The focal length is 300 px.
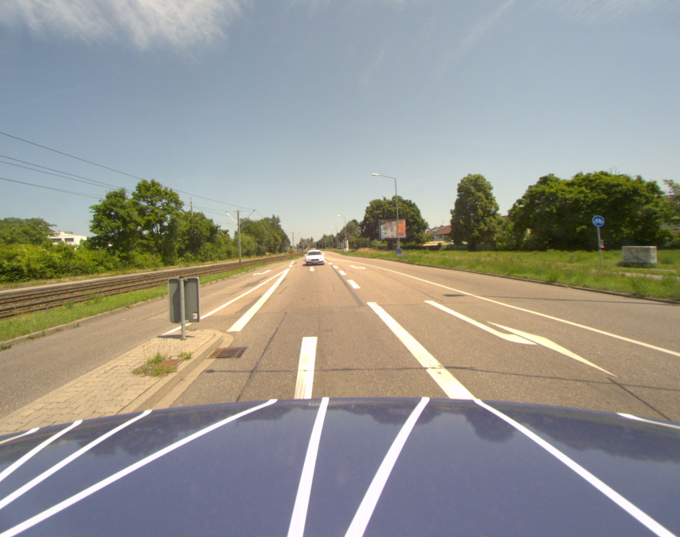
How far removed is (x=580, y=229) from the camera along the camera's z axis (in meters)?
36.0

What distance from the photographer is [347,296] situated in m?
10.2

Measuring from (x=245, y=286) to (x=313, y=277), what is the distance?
4.16 m

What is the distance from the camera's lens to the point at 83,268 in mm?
25612

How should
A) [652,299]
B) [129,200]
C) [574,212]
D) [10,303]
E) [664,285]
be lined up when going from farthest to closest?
[574,212] > [129,200] > [10,303] > [664,285] > [652,299]

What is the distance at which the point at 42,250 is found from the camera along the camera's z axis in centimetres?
2231

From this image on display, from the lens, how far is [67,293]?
47.6 feet

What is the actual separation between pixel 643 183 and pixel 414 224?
42.7m

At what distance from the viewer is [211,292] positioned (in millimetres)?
13114

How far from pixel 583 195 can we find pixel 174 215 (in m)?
49.7

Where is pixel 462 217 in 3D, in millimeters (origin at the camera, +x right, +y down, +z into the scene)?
(23105, -9755, 56838)

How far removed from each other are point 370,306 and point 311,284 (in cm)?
587

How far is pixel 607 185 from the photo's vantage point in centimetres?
3607

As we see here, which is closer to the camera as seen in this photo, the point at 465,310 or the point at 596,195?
the point at 465,310

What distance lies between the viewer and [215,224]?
5268cm

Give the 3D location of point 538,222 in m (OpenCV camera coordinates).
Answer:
(25.16, -5.93, 38.63)

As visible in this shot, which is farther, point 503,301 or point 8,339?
point 503,301

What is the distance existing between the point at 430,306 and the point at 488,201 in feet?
176

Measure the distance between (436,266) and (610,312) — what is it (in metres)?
14.8

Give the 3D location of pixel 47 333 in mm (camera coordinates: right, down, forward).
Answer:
(-6675, 1485, 6518)

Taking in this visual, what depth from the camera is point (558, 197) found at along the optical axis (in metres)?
36.7

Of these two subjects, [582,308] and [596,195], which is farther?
[596,195]

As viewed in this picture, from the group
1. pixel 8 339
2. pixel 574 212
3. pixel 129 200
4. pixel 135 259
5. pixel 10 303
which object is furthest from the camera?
pixel 574 212
